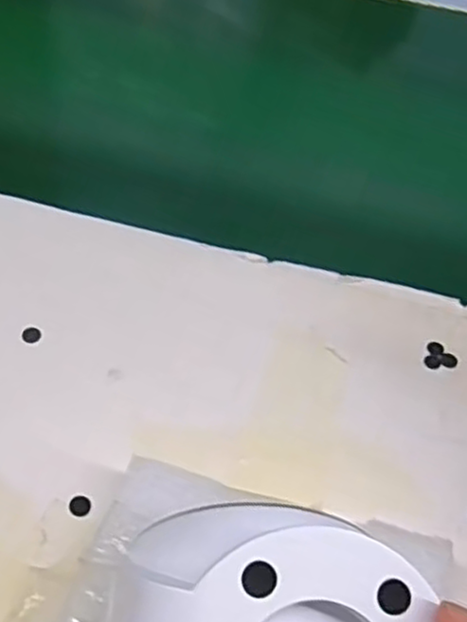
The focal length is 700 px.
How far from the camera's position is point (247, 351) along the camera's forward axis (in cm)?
40.1

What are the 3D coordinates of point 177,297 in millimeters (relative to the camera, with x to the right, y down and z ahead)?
(-34, -7, 416)

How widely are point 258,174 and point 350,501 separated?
1.030 meters

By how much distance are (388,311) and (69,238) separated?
20.0 cm

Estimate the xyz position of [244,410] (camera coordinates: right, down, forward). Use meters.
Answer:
(0.006, 0.054, 0.377)

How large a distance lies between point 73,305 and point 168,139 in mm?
955

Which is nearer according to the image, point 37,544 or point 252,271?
point 37,544

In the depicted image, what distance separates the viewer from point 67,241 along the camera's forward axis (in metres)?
0.430

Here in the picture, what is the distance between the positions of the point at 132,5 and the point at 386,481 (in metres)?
1.072

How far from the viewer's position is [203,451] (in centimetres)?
35.7

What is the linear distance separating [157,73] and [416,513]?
42.27 inches

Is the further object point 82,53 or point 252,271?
point 82,53

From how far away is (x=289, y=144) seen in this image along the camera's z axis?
4.239ft

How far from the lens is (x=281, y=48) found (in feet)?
3.938

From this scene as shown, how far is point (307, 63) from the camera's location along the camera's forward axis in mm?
1216

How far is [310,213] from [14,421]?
1044mm

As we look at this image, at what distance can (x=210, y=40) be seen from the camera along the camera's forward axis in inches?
47.86

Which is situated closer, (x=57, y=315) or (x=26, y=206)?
(x=57, y=315)

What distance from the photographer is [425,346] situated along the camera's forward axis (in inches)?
16.36

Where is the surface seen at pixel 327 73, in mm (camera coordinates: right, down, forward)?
(157, -400, 1223)

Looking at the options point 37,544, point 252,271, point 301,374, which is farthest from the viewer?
point 252,271

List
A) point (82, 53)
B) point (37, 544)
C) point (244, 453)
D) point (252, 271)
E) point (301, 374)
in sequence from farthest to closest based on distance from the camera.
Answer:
1. point (82, 53)
2. point (252, 271)
3. point (301, 374)
4. point (244, 453)
5. point (37, 544)

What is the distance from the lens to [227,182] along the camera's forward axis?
1325 millimetres
